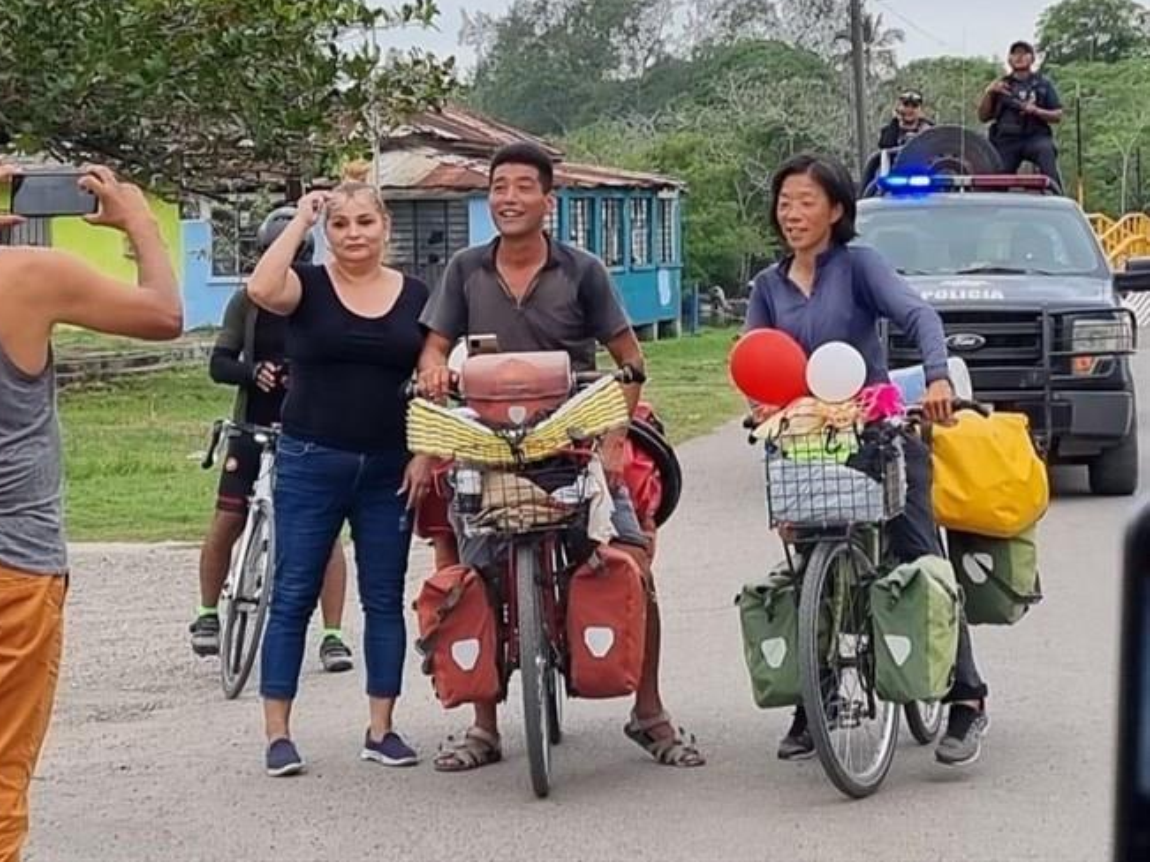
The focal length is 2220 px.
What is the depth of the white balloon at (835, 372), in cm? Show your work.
Opposite edges: (805, 373), (866, 373)
True size: about 19.2 cm
Size in pixels = 866 - 805 = 61 px
Distance = focal length * true size / size in pixels = 2220 * 19.2 / 61 = 698.8 cm
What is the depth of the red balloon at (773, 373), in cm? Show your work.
Opposite edges: (728, 366), (806, 366)
True size: about 24.6 cm
Size in pixels = 806 - 728 = 78 px
Distance = focal length * true size / size in pixels = 2220 * 24.6 / 78 = 700.2 cm
